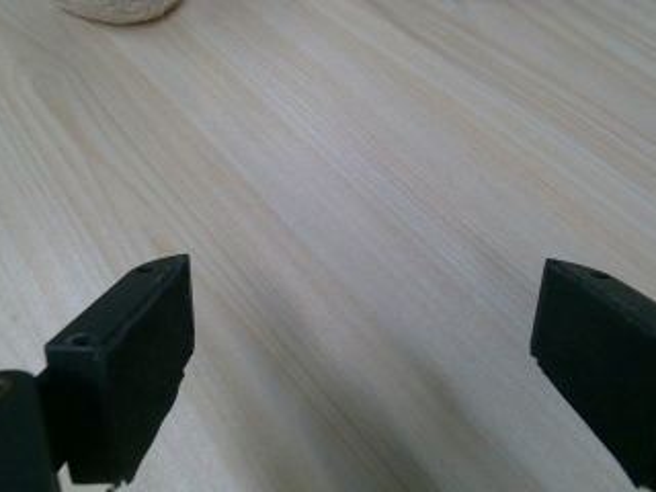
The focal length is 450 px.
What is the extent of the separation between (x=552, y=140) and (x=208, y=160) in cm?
12.8

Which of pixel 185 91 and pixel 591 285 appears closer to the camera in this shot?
pixel 591 285

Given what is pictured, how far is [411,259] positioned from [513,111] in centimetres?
7.4

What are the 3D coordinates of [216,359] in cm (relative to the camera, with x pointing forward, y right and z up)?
(13.7, -3.5, -3.5)

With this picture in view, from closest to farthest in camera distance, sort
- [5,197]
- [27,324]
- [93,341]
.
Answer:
[93,341] < [27,324] < [5,197]

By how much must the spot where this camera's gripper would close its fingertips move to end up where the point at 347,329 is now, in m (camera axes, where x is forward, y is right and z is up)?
(0.027, 0.000, -0.017)

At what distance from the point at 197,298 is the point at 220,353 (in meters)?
0.020

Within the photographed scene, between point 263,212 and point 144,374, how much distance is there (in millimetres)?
91

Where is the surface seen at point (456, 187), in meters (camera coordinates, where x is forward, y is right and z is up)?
(0.158, 0.045, 0.021)

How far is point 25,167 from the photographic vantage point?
0.170 m

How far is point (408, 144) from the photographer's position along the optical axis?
16.7 centimetres

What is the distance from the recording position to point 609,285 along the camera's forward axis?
82 millimetres

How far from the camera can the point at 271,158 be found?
16.7 centimetres

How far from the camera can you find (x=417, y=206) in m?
0.156

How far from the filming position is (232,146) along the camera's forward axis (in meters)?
0.170

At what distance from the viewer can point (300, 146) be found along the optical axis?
0.168m

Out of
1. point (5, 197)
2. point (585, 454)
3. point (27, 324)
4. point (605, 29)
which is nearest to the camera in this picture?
point (585, 454)

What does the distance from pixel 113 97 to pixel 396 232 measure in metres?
0.130

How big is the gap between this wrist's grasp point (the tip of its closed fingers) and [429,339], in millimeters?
41

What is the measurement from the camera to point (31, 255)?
154mm

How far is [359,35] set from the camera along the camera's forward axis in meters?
0.190

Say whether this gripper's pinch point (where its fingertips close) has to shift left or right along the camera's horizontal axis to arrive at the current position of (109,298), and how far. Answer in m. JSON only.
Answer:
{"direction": "left", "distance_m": 0.045}

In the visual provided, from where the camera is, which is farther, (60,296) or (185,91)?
(185,91)

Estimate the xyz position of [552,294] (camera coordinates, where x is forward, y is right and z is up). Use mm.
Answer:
(91, 45, -10)

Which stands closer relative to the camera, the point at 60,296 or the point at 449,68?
the point at 60,296

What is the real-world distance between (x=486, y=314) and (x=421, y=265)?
2.5cm

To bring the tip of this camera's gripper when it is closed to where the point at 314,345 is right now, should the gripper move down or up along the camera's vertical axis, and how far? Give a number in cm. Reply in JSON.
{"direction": "down", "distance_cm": 2.2}
